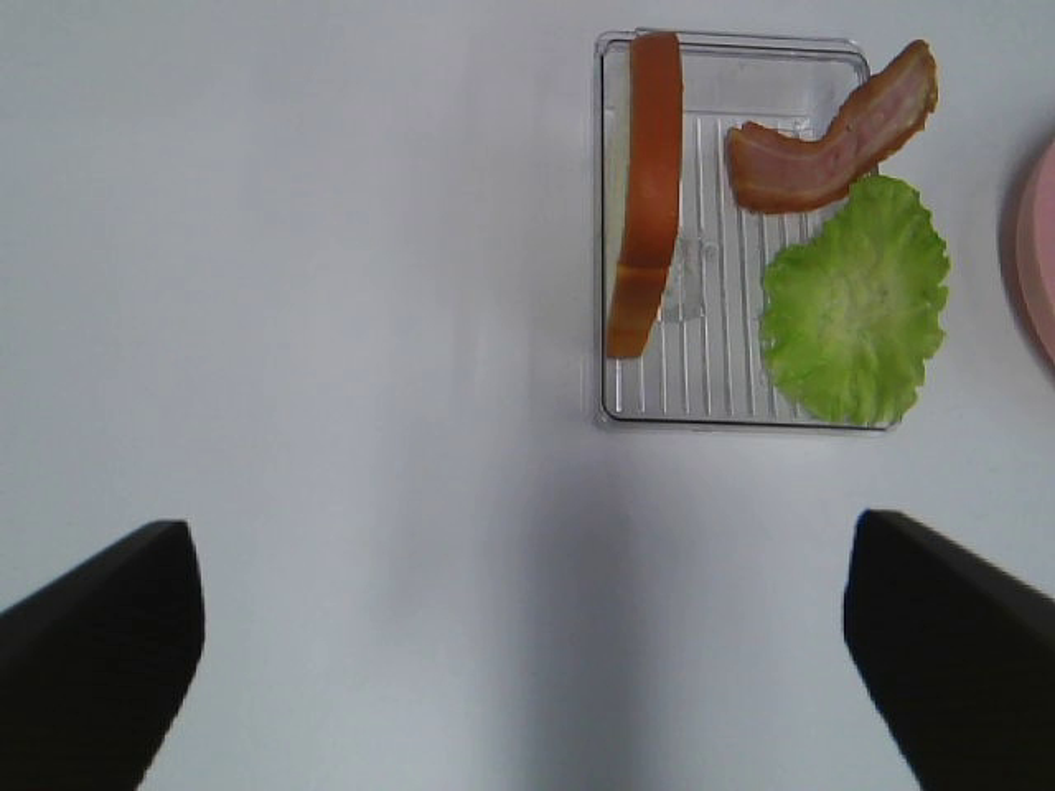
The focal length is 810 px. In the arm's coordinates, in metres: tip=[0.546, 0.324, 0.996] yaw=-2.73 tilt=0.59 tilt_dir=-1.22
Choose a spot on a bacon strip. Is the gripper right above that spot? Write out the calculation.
Bacon strip: at (778, 172)
Going straight down, the gripper lands at: (489, 553)
Gap right in the picture ≈ 0.149 m
Gap up in the picture ≈ 0.198 m
Picture right, in the arm's axes = (cos(yaw), sin(yaw)) = (cos(-2.73), sin(-2.73)) = (-0.916, -0.400)
Picture up, in the arm's axes = (-sin(yaw), cos(yaw)) = (0.400, -0.916)
Move = gap right * picture right + gap up * picture up = 0.149 * (-0.916, -0.400) + 0.198 * (0.400, -0.916) = (-0.057, -0.241) m
New position = tip + move = (0.546, 0.324) + (-0.057, -0.241) = (0.489, 0.083) m
Distance to move = sqrt((-0.057)^2 + (-0.241)^2) = 0.248 m
Lined up (within 0.02 m)? 0.248 >= 0.02, so no
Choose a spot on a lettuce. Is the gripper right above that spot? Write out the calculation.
Lettuce: at (854, 297)
Going straight down, the gripper lands at: (489, 553)
Gap right in the picture ≈ 0.172 m
Gap up in the picture ≈ 0.122 m
Picture right, in the arm's axes = (cos(yaw), sin(yaw)) = (cos(-2.73), sin(-2.73)) = (-0.916, -0.400)
Picture up, in the arm's axes = (-sin(yaw), cos(yaw)) = (0.400, -0.916)
Move = gap right * picture right + gap up * picture up = 0.172 * (-0.916, -0.400) + 0.122 * (0.400, -0.916) = (-0.109, -0.181) m
New position = tip + move = (0.546, 0.324) + (-0.109, -0.181) = (0.437, 0.143) m
Distance to move = sqrt((-0.109)^2 + (-0.181)^2) = 0.211 m
Lined up (within 0.02 m)? 0.211 >= 0.02, so no
